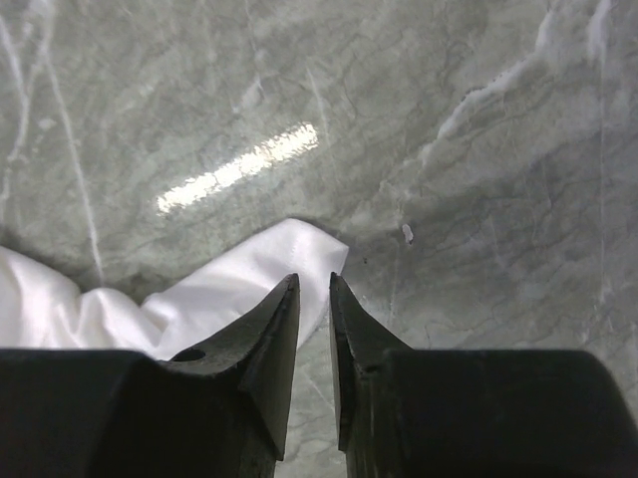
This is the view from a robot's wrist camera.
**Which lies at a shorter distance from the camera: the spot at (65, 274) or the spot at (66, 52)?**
the spot at (66, 52)

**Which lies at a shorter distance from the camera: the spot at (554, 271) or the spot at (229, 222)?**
the spot at (554, 271)

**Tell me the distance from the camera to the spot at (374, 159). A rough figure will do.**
~153 millimetres

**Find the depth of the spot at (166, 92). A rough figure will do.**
~165 millimetres

